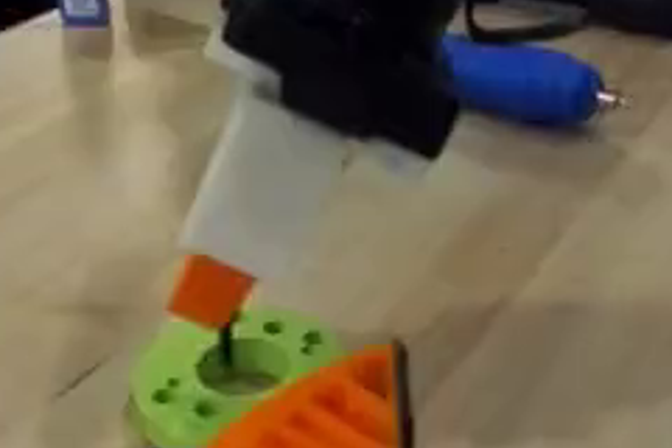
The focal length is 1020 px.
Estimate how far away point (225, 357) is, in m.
0.435
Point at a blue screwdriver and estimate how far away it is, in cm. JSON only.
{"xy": [536, 85], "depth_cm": 62.8}
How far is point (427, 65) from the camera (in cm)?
27.8
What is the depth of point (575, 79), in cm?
62.6
